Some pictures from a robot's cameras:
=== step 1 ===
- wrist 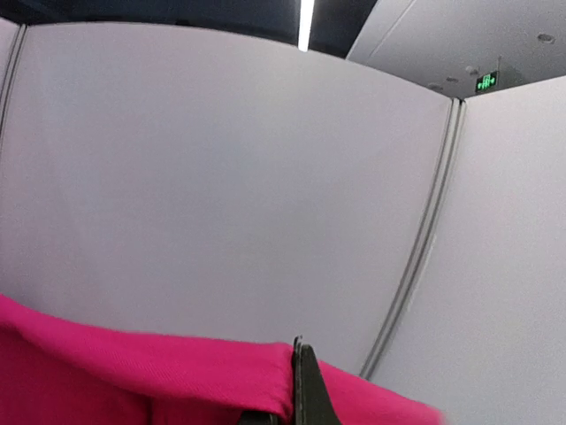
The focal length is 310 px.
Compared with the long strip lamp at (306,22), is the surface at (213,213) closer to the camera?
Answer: Yep
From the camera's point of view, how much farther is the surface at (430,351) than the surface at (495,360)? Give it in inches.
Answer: 6.3 inches
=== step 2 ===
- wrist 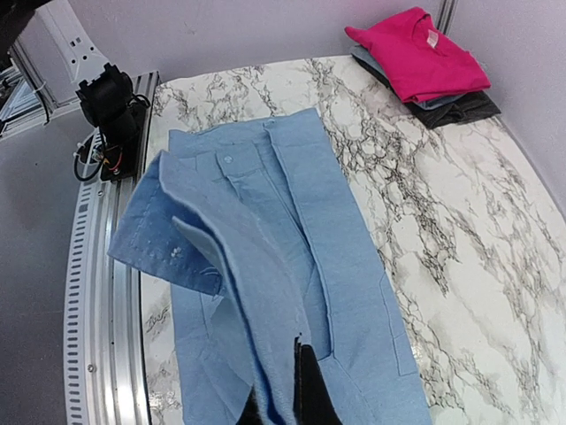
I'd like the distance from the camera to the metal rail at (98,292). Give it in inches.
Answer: 14.2 inches
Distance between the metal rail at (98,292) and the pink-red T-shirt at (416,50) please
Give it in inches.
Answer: 27.7 inches
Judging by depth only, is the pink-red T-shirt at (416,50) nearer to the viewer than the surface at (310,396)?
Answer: Nope
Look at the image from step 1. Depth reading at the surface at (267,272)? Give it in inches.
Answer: 25.7 inches
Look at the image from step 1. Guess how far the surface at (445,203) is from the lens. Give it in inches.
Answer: 22.4 inches
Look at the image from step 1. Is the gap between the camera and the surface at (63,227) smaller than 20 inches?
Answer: Nope
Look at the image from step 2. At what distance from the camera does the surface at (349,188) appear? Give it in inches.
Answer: 16.6 inches
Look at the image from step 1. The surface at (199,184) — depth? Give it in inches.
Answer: 24.4 inches
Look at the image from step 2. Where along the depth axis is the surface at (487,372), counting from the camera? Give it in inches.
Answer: 11.0 inches
